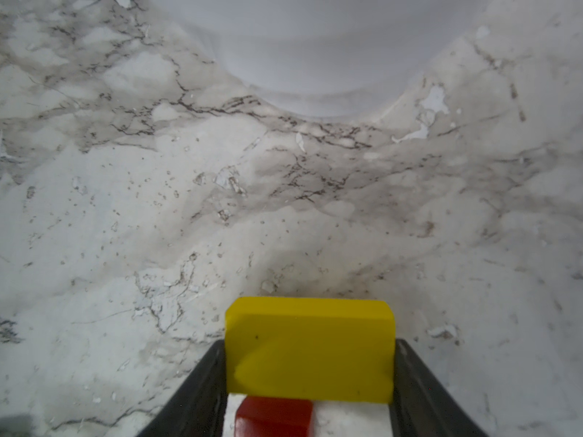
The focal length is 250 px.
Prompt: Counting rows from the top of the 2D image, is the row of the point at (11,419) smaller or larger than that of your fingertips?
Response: Larger.

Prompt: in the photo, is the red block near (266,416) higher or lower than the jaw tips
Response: Lower.

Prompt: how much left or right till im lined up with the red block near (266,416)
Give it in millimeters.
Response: Left 15 mm.

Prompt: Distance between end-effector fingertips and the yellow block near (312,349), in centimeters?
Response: 1.2 cm.

